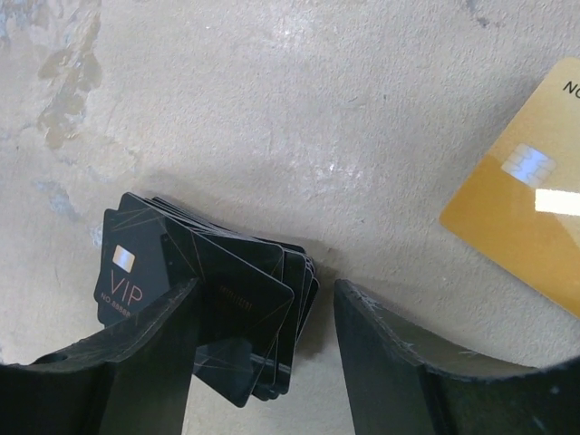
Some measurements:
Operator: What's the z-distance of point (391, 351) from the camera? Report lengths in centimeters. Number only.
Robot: 8.2
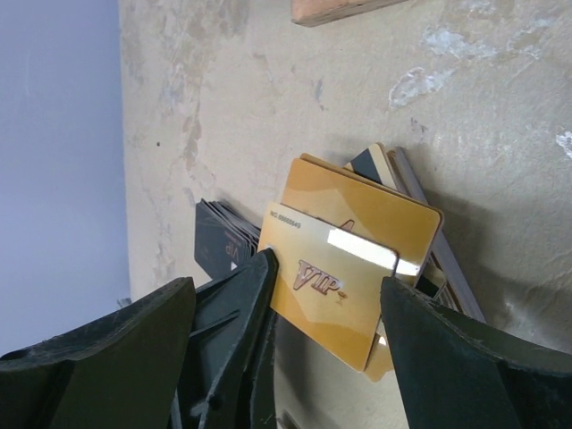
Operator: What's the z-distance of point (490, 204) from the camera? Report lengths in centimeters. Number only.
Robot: 14.5
